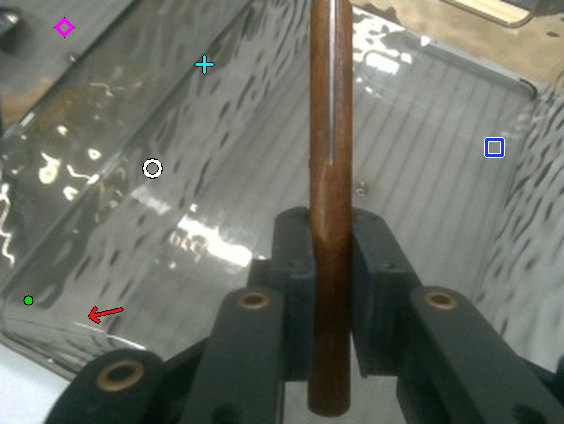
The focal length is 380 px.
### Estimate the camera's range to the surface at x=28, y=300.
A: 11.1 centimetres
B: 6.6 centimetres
A: 11.1 centimetres

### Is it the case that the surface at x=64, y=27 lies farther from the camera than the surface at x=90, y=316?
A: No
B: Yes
B: Yes

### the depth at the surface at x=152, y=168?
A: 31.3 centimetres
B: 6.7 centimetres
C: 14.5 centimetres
C: 14.5 centimetres

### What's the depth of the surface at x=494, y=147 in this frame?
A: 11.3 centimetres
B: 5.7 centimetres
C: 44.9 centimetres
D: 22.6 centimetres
D: 22.6 centimetres

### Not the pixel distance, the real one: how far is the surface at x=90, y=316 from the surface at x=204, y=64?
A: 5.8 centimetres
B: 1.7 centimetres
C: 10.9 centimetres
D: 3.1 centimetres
C: 10.9 centimetres

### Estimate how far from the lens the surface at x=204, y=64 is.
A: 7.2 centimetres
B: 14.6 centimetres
B: 14.6 centimetres

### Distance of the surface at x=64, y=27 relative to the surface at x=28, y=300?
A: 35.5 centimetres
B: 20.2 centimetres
B: 20.2 centimetres

